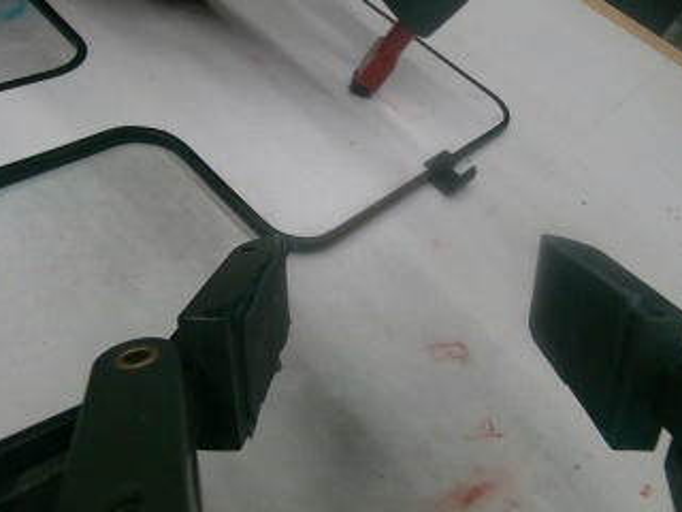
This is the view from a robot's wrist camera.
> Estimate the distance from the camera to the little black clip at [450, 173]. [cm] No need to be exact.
Approx. 20 cm
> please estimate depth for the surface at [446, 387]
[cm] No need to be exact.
Approx. 15 cm
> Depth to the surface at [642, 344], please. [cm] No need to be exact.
Approx. 7 cm
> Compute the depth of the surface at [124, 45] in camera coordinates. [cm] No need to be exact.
Approx. 20 cm
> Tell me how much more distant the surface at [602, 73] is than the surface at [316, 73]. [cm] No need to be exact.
Approx. 8 cm
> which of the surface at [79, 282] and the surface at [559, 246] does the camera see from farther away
The surface at [79, 282]
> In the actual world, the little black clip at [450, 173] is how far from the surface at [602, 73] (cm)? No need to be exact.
Approx. 19 cm
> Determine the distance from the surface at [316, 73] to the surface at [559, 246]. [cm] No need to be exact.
Approx. 17 cm
